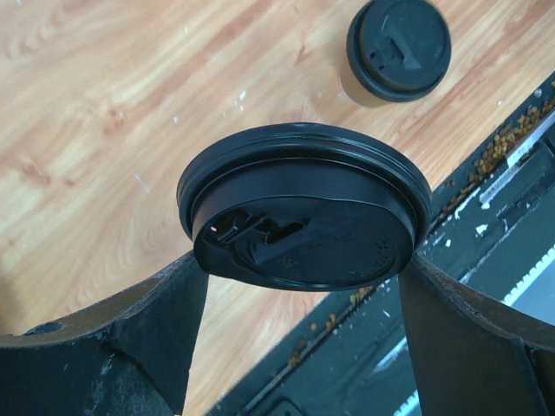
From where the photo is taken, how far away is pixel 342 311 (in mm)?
415

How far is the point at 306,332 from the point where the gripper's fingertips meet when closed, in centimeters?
28.7

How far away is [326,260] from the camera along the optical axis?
131 millimetres

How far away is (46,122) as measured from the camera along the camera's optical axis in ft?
1.212

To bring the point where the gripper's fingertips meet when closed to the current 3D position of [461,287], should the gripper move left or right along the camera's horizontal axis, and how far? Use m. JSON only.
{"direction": "right", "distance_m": 0.040}

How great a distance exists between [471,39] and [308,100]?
201 millimetres

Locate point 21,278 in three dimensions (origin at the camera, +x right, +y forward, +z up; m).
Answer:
(-0.241, 0.371, -0.067)

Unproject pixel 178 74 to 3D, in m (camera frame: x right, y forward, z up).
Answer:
(-0.097, 0.378, 0.132)

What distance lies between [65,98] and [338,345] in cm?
36.8

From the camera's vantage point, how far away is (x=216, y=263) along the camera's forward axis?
0.133 m

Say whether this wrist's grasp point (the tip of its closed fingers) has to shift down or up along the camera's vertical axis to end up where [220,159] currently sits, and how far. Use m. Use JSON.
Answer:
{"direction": "up", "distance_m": 0.033}

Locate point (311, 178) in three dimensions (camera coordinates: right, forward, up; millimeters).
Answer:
(10, 106, 8)

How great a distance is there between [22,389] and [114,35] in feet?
1.277

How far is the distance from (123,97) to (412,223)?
338 millimetres

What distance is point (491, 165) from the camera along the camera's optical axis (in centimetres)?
42.5

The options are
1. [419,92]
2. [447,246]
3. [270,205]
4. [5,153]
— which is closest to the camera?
[270,205]

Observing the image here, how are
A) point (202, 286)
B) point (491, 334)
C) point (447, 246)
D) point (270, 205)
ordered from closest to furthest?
point (491, 334) → point (270, 205) → point (202, 286) → point (447, 246)

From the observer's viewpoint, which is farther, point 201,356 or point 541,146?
point 541,146

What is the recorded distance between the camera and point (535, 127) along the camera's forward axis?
41.8 centimetres

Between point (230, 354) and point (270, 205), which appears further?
point (230, 354)

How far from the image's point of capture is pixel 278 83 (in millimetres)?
386

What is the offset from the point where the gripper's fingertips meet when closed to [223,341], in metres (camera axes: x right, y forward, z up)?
(-0.066, 0.239, -0.118)

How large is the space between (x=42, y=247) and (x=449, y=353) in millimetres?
387

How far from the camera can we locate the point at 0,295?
1.212ft

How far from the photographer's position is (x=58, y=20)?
36.8cm

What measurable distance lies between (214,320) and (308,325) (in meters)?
0.101

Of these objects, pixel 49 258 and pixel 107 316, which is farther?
pixel 49 258
